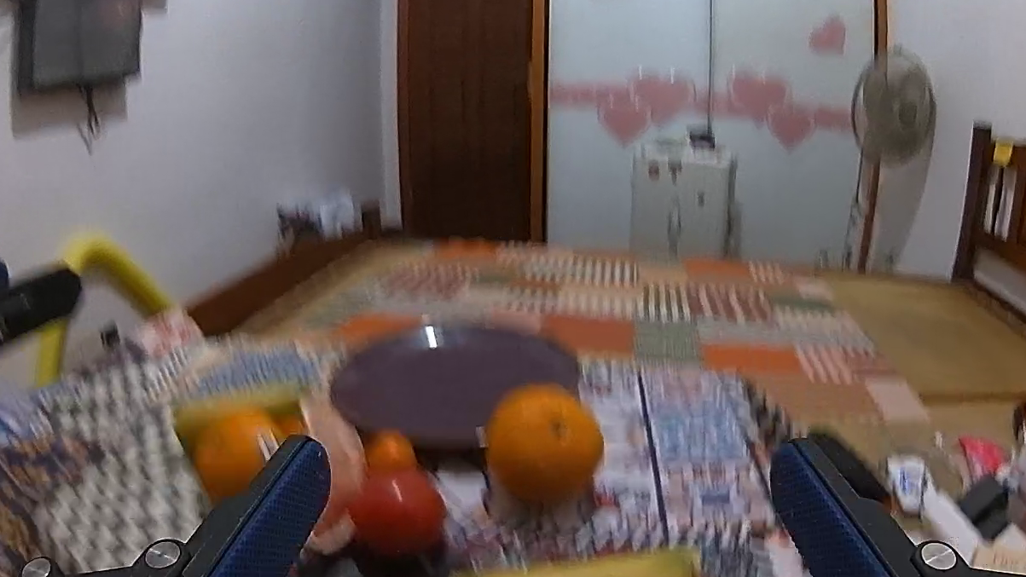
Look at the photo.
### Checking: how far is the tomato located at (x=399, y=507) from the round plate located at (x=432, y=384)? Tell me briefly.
About 18.3 cm apart.

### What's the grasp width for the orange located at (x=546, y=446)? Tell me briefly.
Approximately 6.3 cm.

